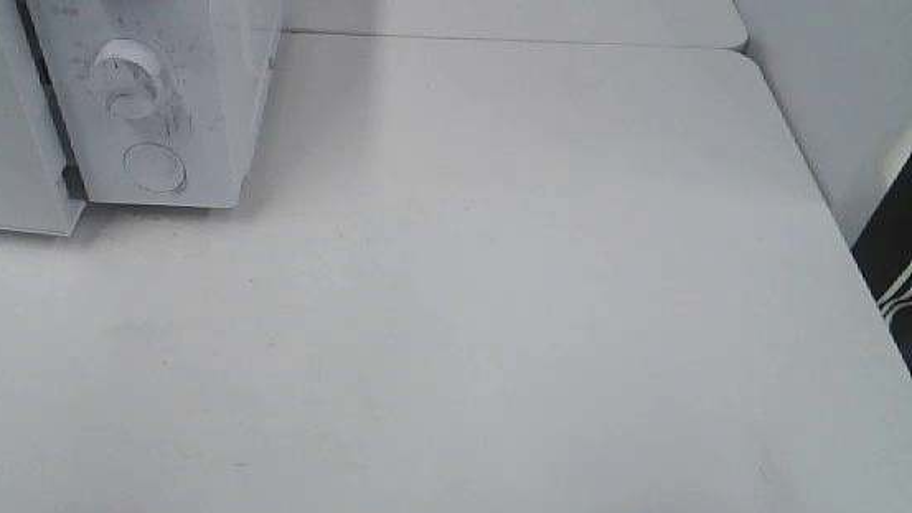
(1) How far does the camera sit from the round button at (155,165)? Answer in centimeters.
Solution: I'd say 48.8 centimeters.
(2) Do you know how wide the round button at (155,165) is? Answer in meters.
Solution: About 0.035 meters across.
